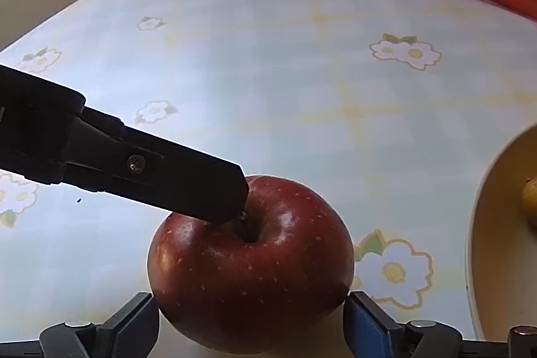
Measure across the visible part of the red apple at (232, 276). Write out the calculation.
True span ≈ 5.6 cm
Endpoints: (162, 311), (344, 222)
Span in the image = √((344 − 162)² + (311 − 222)²) = 203 px
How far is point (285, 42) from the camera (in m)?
0.307
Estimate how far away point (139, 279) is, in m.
0.203
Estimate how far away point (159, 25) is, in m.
0.350
